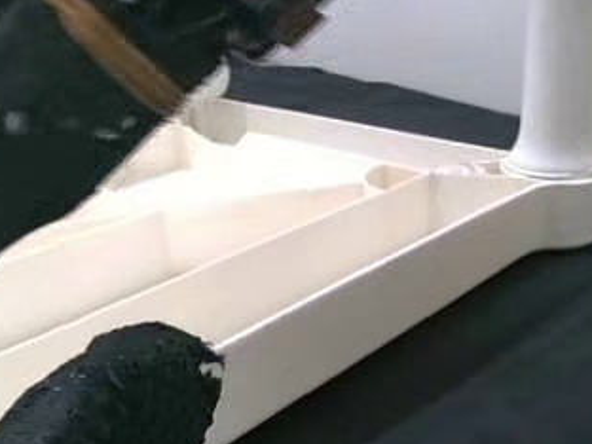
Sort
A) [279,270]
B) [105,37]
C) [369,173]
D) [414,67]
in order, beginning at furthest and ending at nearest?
[414,67], [369,173], [279,270], [105,37]

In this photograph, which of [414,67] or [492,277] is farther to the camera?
[414,67]

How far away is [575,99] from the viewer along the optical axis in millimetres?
351

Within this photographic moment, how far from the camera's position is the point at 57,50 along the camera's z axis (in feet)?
0.439

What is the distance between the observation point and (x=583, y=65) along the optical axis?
0.348 meters

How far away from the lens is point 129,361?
0.081m

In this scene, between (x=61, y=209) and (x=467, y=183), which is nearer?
(x=61, y=209)

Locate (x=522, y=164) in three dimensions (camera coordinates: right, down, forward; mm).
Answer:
(106, -27, 361)

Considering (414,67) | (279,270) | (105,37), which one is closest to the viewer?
(105,37)

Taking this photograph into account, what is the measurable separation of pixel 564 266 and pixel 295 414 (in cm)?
15.7

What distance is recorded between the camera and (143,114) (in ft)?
0.470

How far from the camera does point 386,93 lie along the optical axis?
68.0 cm

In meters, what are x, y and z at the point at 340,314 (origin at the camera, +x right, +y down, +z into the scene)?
(0.015, 0.031, 0.258)

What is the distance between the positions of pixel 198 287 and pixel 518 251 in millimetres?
148

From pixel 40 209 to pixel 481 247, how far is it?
0.687 ft

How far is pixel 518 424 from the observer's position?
236 mm

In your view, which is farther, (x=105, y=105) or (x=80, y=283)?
(x=80, y=283)

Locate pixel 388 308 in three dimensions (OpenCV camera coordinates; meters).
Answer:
(0.033, 0.031, 0.277)

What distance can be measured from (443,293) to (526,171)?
0.091 metres

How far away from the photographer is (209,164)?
0.483 metres

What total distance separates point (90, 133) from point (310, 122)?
1.081ft

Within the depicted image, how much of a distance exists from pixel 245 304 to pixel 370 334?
4.8 cm

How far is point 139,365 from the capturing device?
0.081 metres
